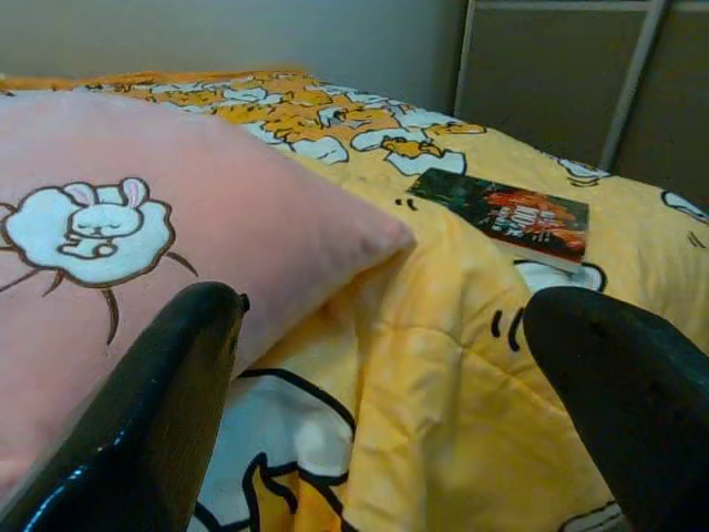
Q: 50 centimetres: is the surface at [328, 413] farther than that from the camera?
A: no
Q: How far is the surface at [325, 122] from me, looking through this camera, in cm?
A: 87 centimetres
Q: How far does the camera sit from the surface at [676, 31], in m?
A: 1.08 metres
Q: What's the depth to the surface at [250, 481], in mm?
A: 268 millimetres
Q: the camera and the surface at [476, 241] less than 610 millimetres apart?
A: yes
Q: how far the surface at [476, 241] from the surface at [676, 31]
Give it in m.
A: 1.13 metres
